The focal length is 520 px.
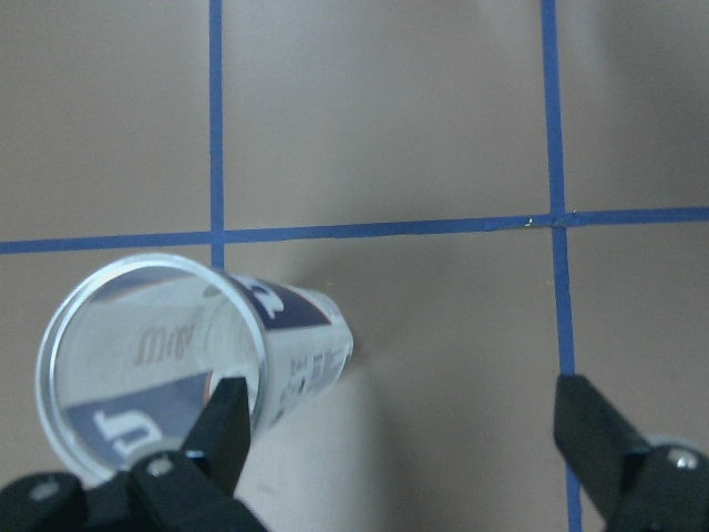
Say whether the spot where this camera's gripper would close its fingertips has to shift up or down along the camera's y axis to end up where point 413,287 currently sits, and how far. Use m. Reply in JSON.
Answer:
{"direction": "up", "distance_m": 0.023}

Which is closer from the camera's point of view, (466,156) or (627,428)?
(627,428)

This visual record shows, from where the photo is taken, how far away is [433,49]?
36.7 centimetres

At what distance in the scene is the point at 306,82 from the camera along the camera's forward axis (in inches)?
14.71

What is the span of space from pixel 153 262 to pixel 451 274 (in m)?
0.218

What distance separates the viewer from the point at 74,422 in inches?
6.52

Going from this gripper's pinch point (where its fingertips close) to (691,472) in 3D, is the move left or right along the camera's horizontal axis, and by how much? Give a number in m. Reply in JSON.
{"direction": "right", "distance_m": 0.049}

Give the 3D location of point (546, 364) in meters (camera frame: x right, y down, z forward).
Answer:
(0.120, 0.066, 0.340)

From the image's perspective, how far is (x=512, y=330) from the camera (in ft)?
1.129

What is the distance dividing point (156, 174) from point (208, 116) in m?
0.057

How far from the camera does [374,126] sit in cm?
36.6

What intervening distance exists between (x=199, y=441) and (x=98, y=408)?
0.285 ft

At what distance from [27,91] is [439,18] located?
31.6 cm

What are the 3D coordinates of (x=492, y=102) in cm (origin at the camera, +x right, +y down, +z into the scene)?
(8.9, -11.2, 35.9)

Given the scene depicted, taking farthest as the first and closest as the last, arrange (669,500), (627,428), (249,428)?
1. (249,428)
2. (627,428)
3. (669,500)

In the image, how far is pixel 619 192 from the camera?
1.134ft

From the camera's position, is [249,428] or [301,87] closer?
[249,428]

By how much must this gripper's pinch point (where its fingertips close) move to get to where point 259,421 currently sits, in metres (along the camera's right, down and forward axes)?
(-0.044, 0.011, 0.005)

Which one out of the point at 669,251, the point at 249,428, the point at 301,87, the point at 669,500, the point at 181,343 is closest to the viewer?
the point at 669,500

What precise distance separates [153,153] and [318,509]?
277 mm

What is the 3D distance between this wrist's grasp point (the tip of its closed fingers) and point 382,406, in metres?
0.197

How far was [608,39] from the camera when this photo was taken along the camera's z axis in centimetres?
35.5

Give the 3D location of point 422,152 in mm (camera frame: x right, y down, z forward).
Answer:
(41, -78, 361)

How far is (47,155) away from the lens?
1.275ft

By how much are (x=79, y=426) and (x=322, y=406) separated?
0.201 m

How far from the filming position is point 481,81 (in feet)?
1.185
